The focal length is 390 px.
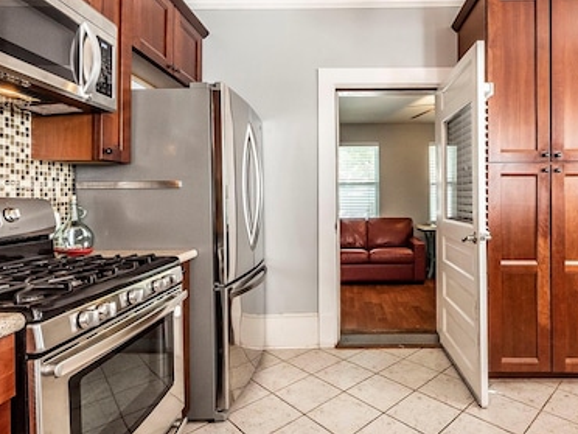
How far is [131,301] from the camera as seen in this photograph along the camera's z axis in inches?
51.8

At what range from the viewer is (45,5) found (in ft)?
4.45

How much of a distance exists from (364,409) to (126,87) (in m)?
1.98

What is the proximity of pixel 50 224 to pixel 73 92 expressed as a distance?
626 millimetres

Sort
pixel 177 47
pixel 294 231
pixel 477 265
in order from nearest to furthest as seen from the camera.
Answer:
1. pixel 477 265
2. pixel 177 47
3. pixel 294 231

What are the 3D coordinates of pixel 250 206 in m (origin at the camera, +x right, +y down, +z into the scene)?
(-0.21, -0.07, 2.34)

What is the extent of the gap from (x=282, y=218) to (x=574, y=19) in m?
2.21

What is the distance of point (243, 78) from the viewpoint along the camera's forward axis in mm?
2923

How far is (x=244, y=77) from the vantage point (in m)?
2.92

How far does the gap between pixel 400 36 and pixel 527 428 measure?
2563mm

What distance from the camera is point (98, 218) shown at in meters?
2.05

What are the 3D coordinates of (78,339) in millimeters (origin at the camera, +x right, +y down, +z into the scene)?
(-538, 316, 1087)

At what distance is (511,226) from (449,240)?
0.40 meters

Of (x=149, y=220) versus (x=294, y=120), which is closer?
(x=149, y=220)

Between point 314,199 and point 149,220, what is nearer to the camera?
point 149,220

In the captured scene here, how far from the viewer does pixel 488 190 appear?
2.19 metres

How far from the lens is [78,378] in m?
1.11

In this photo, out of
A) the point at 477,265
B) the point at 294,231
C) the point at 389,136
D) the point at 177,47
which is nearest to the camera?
the point at 477,265

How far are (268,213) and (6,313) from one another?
2.06 metres

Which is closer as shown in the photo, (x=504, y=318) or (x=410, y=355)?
(x=504, y=318)

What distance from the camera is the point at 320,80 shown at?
9.35 feet

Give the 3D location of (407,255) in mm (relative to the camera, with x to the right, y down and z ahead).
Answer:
(1530, 483, 4860)

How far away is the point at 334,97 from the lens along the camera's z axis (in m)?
2.87
